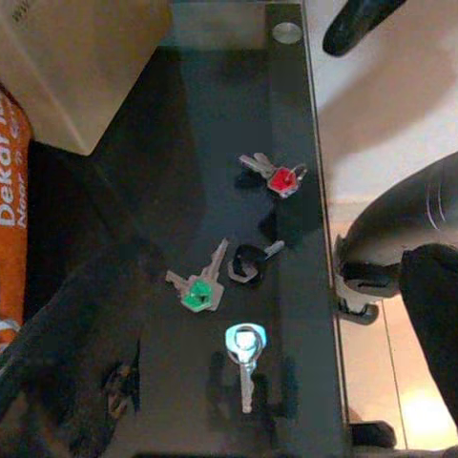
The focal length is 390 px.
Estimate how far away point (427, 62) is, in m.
0.502
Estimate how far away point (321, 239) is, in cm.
29.5
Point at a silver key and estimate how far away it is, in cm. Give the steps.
Position in the image: (246, 338)
Endpoints: (246, 323), (246, 412)
Apparent span = 412 - 323 = 89 px
Actual span ~ 5.6 cm
Depth = focal length * actual span / apparent span = 390 * 5.6 / 89 = 24.5 cm
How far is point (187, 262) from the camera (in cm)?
28.3
